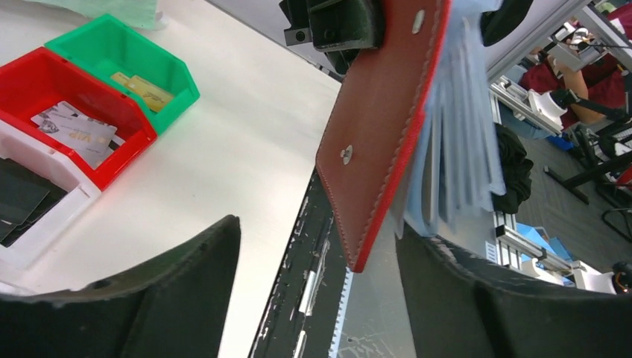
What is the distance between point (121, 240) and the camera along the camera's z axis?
17.13 inches

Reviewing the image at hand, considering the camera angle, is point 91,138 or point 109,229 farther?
point 91,138

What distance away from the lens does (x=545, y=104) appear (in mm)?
1329

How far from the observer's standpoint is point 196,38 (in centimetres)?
68.8

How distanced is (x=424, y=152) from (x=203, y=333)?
0.294ft

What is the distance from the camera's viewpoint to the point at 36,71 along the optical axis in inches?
17.20

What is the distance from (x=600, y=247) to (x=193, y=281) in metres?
3.808

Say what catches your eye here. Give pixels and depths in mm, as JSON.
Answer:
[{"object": "green bin", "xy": [173, 74], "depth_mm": 554}, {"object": "red bin", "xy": [112, 104], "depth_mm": 464}, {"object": "white bin", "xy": [52, 216], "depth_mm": 377}]

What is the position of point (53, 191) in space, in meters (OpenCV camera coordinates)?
(-0.350, 0.015, 0.416)

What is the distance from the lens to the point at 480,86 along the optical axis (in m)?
0.088

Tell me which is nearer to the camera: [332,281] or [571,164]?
[332,281]

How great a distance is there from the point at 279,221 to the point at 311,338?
194mm

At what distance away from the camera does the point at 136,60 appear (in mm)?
553

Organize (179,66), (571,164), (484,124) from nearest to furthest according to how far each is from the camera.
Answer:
(484,124) → (179,66) → (571,164)

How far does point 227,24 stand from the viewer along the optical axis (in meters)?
0.756

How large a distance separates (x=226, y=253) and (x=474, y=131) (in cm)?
9.8

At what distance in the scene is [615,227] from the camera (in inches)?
126.24

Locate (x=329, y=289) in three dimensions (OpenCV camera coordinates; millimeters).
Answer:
(14, 183, 537)
